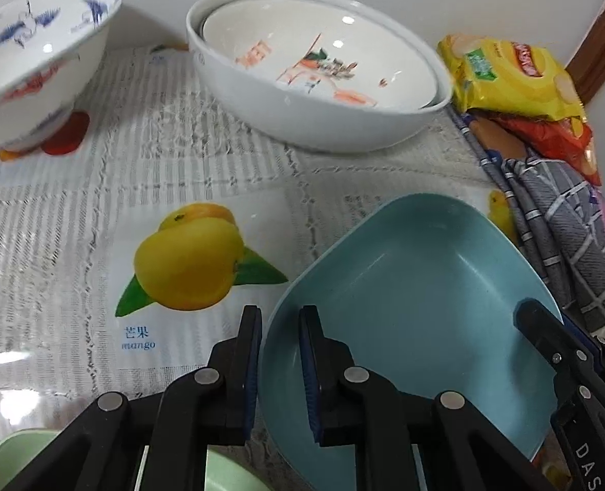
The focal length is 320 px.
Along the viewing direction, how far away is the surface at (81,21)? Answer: About 0.159 meters.
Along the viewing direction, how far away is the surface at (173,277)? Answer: About 0.143 meters.
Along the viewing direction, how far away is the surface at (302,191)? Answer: About 0.192 meters.
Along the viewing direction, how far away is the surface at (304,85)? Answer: About 0.232 meters.
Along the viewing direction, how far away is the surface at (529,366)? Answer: About 0.125 meters.
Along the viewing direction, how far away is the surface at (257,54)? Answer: About 0.232 meters.
